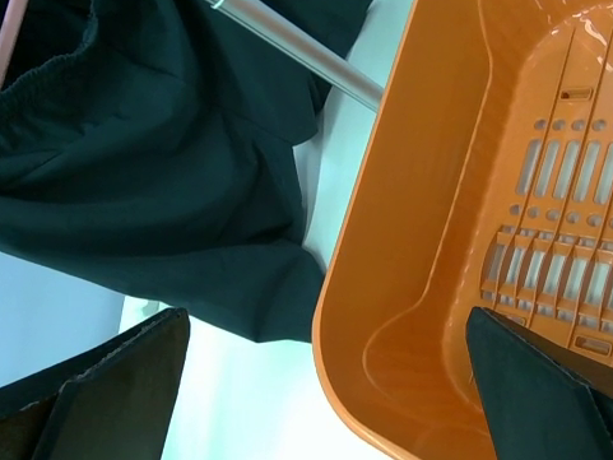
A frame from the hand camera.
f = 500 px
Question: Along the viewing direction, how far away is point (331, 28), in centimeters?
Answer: Maybe 62.1cm.

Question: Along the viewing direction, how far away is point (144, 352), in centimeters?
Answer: Maybe 11.6cm.

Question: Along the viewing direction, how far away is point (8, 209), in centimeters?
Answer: Maybe 40.9cm.

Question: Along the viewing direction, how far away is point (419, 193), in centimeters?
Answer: Maybe 38.5cm.

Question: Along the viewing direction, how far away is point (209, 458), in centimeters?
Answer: Maybe 63.6cm.

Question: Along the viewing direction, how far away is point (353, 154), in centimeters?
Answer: Maybe 59.7cm.

